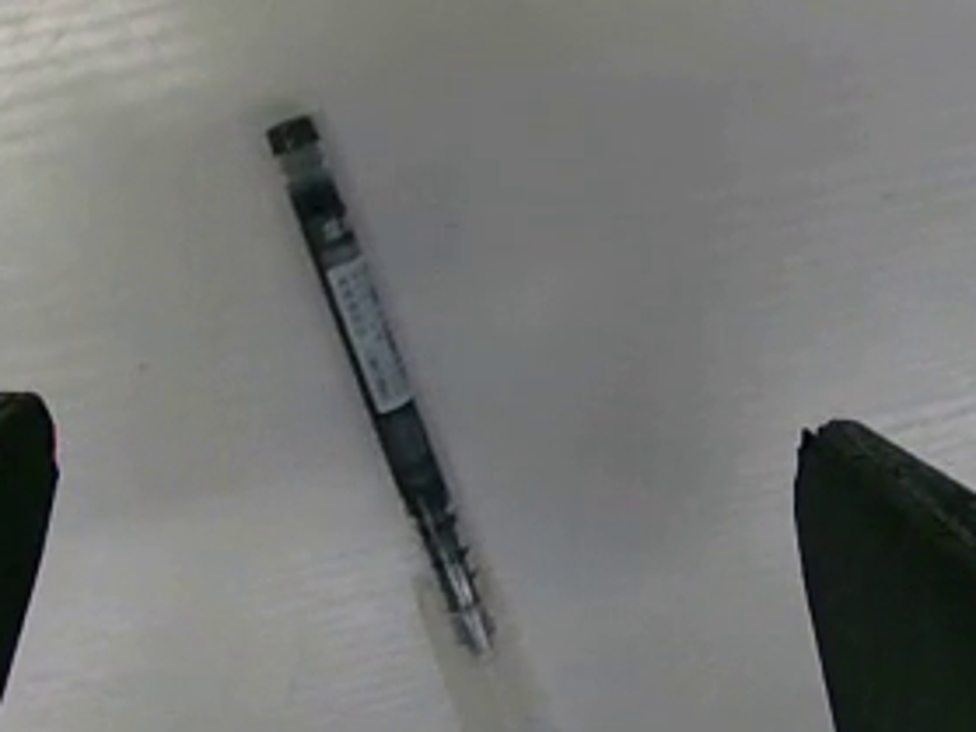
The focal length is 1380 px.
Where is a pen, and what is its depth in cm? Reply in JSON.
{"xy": [299, 148], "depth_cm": 25.5}
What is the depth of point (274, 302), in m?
0.263
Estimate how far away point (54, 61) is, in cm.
24.8
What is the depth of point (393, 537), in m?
0.276
